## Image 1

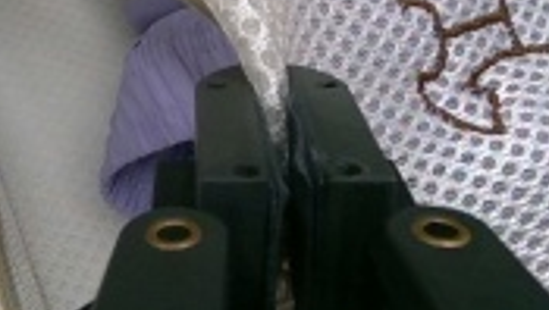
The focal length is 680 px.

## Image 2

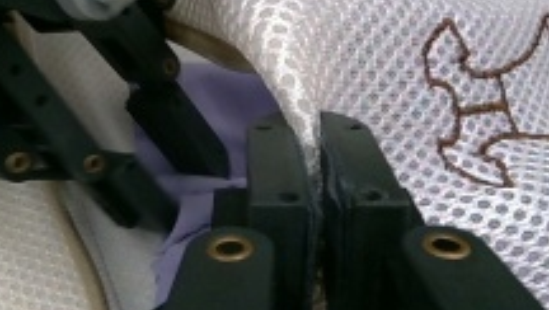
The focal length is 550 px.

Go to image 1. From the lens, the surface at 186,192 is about 9 cm away.
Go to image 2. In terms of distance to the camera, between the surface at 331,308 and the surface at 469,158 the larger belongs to the surface at 469,158.
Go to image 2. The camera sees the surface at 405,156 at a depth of 15 cm.
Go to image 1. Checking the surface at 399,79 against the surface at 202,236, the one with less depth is the surface at 202,236.
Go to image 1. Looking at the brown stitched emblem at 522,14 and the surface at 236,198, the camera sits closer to the surface at 236,198.
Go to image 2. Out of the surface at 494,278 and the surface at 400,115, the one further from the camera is the surface at 400,115.
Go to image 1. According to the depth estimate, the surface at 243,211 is 8 cm from the camera.
